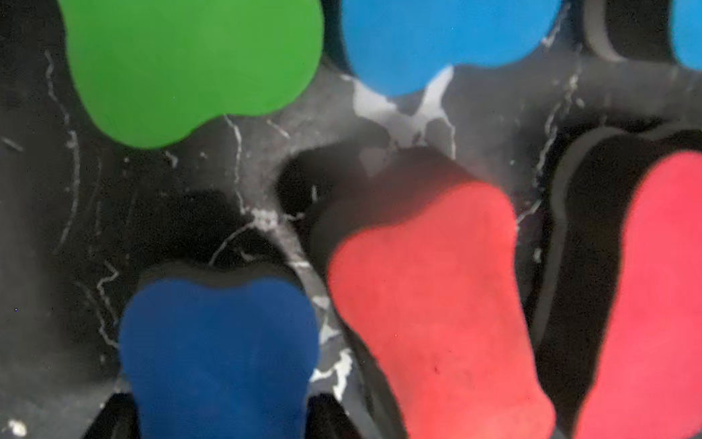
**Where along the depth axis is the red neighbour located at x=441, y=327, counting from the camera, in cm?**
The red neighbour located at x=441, y=327 sits about 10.2 centimeters away.

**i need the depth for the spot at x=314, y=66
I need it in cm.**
Roughly 7.1 centimeters.

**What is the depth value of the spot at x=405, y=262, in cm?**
The camera is 9.3 centimeters from the spot at x=405, y=262.

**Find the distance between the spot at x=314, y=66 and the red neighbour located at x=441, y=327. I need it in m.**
Roughly 0.057 meters in a straight line.

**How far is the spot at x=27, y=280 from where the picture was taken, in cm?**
8.5 centimeters, roughly.

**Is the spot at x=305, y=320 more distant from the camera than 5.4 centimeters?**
yes

